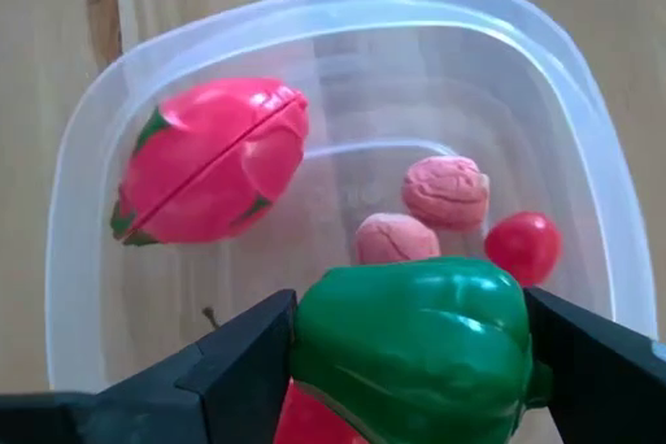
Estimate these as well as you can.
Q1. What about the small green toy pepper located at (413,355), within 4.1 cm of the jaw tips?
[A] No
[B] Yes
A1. [B]

